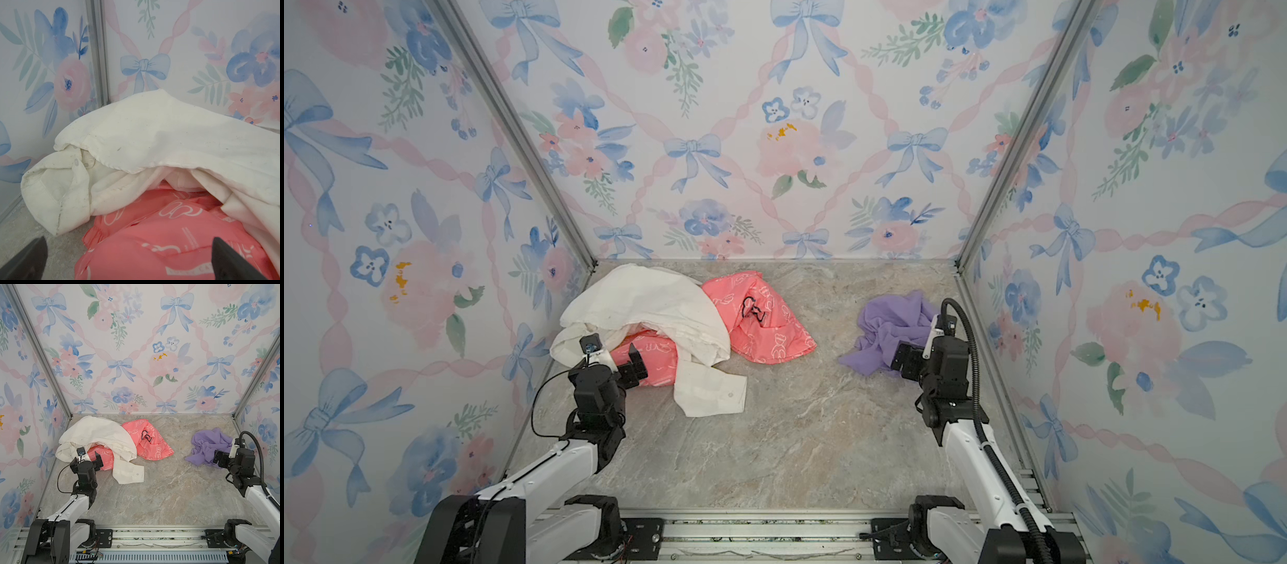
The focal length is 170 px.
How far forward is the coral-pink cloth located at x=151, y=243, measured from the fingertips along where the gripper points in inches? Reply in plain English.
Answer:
Along where the gripper points, the separation between its tips and the coral-pink cloth located at x=151, y=243 is 0.7in.
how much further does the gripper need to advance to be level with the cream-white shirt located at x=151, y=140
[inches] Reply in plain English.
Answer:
The forward offset of the cream-white shirt located at x=151, y=140 from the gripper's fingertips along the gripper's axis is 7.8in.
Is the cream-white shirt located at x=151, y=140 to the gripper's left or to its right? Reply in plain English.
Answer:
To grasp the cream-white shirt located at x=151, y=140, the jaws have to slide right.
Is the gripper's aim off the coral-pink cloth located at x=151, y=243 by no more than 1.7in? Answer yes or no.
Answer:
yes
